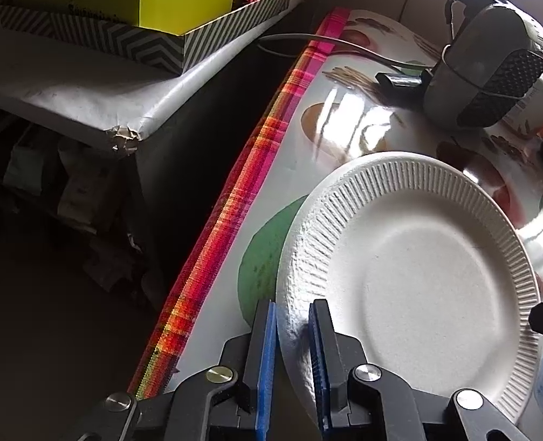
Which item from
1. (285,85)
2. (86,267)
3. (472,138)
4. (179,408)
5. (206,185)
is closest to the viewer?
(179,408)

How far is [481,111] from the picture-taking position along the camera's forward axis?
0.764 ft

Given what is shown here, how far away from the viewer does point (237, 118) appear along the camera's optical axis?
0.443 meters

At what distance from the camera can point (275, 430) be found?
0.390 feet

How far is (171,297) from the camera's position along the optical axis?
0.146 metres

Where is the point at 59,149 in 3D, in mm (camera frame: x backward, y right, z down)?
(-425, -326, -110)

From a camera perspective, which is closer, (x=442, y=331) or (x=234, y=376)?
(x=234, y=376)

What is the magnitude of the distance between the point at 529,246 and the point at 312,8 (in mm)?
514

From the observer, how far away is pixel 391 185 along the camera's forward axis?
16.6 cm

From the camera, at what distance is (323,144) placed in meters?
0.214

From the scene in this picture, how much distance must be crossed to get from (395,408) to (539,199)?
311mm

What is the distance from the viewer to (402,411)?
61 millimetres

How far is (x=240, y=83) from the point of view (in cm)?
38.5

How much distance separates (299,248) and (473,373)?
11.6cm

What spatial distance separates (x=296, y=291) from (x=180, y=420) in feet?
0.243

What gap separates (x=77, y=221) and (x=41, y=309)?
1.465ft

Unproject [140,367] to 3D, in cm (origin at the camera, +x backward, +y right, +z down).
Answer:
(-12.6, -5.8, 6.3)

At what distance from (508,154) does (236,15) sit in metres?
0.305

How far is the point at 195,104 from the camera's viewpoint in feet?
0.996

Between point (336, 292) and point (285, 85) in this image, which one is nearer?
point (336, 292)

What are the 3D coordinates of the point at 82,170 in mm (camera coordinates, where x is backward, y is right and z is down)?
(-421, -274, -73)

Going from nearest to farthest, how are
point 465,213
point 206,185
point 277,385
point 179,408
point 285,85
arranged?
point 179,408 < point 277,385 < point 465,213 < point 285,85 < point 206,185

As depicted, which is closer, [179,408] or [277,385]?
[179,408]
